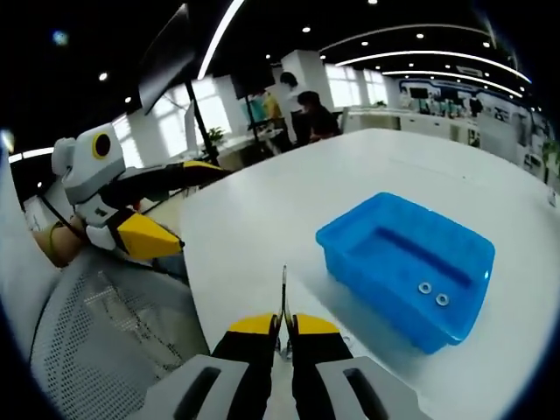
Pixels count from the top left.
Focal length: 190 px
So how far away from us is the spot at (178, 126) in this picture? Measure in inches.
The depth is 122.3 in.
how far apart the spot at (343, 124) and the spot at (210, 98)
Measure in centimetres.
Estimated: 313.1 cm.
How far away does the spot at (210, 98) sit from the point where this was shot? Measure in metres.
The camera is 3.188 m from the spot at (210, 98).
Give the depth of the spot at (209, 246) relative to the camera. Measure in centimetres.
The depth is 31.3 cm.
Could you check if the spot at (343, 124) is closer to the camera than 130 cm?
no
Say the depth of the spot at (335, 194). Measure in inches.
About 13.8 in.
